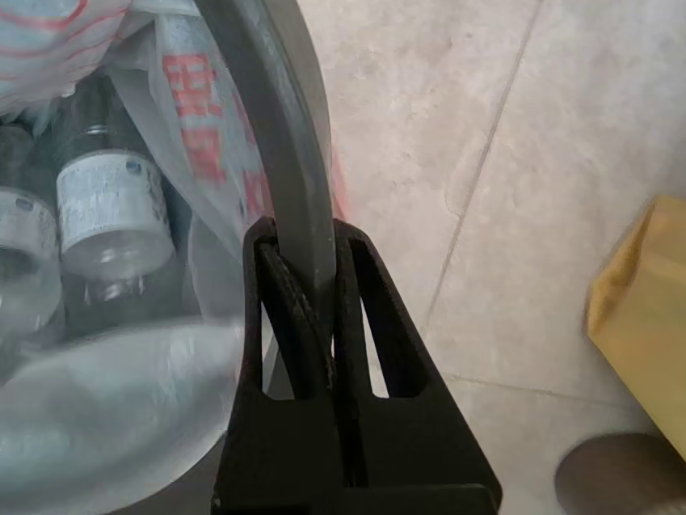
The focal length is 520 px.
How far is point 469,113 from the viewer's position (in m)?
0.465

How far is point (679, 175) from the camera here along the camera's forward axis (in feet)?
1.745

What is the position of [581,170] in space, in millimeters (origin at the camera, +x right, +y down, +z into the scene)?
(217, -80, 507)

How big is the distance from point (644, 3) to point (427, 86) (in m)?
0.198

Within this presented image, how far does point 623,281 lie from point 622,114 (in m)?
0.156

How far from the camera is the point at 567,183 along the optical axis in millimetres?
508

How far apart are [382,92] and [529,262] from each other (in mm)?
221

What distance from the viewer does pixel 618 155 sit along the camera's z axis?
510 mm

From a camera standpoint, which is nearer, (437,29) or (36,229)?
(36,229)

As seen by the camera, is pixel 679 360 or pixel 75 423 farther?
pixel 679 360

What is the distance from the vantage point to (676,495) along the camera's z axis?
523mm

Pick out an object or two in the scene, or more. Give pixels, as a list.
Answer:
- labelled bottles [112, 214]

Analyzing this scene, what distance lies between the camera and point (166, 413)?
183 millimetres

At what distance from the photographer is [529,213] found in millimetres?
508

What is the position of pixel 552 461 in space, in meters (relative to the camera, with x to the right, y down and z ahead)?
(0.233, 0.231, 0.616)

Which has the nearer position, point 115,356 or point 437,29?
point 115,356

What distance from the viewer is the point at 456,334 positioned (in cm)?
53.3

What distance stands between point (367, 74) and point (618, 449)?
1.557ft
